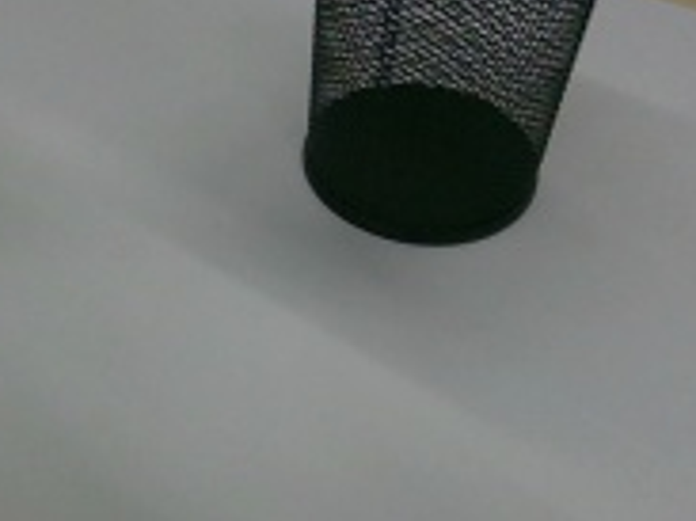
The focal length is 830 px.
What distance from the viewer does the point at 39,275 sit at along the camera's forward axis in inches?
10.00

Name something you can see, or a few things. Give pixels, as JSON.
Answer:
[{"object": "upright mesh cup", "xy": [450, 47]}]

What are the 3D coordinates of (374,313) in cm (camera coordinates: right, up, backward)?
(0.7, -1.7, -25.7)

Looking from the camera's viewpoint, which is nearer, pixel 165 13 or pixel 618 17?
pixel 165 13

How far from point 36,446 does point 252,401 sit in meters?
0.06

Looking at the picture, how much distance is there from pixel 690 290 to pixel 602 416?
0.06 meters

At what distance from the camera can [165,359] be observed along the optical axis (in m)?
0.24

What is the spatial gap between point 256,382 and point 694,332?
0.442ft

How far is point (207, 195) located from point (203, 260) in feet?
0.10

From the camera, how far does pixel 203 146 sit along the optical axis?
303 mm

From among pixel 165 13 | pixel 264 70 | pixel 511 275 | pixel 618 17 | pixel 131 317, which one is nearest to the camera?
pixel 131 317

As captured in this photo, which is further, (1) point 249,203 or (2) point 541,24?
(1) point 249,203

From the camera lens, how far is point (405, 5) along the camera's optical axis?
22.1 cm

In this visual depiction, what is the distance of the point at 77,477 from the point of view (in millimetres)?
208

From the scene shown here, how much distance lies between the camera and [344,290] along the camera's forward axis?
0.26 metres

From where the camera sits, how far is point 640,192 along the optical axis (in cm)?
30.6

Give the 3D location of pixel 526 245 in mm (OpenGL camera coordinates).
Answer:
(58, 5, -282)

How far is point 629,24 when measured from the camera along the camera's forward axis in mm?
383
